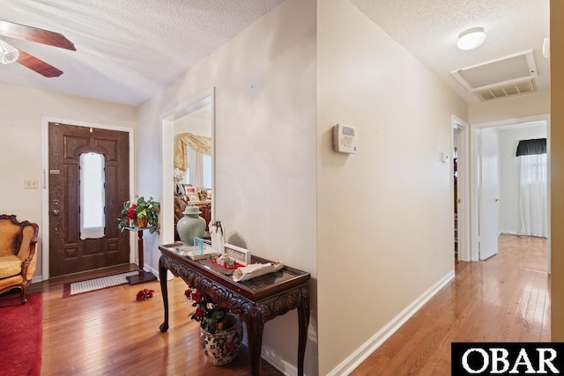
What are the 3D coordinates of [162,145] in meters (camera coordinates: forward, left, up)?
(3.45, 1.52, 0.54)

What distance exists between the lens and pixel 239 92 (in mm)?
2168

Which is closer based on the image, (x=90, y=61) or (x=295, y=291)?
(x=295, y=291)

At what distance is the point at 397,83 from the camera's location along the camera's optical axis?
2.41m

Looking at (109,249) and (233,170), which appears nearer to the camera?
(233,170)

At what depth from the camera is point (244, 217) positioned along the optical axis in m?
2.14

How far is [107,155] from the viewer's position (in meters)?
4.00

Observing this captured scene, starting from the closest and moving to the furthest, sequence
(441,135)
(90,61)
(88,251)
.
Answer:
(90,61)
(441,135)
(88,251)

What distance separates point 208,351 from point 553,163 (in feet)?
6.85

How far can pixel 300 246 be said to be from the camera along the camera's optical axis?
172 cm

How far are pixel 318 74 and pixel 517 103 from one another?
12.6 feet

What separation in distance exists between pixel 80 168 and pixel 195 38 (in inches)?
110

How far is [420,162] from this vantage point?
9.03 feet

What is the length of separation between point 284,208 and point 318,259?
1.32ft

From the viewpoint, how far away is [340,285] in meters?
1.79

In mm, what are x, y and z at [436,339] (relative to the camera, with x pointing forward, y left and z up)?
(2125, -1211, -1187)

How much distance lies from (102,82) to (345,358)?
3762 mm

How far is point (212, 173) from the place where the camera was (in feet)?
7.93

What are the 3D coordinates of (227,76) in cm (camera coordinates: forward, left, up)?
(230, 46, 95)

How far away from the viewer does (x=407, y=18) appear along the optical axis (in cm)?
204

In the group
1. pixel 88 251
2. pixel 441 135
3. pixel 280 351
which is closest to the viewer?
pixel 280 351

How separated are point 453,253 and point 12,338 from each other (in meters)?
4.60

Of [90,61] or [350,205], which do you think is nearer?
[350,205]
